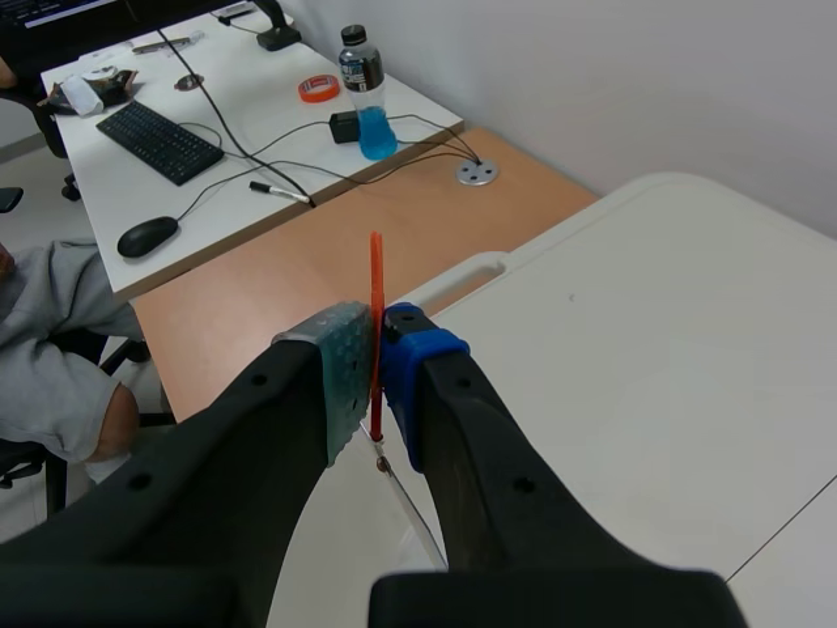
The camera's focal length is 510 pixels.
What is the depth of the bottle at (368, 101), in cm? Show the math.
Physical size ≈ 22.7 cm
Edges: (351, 25), (382, 159)
Apparent size = √((382 − 351)² + (159 − 25)²) = 138 px
Depth = focal length × physical size / apparent size = 510 × 22.7 / 138 = 83.9 cm
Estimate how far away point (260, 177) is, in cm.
95.4
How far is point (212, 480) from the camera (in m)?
0.069
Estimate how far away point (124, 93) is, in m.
1.256
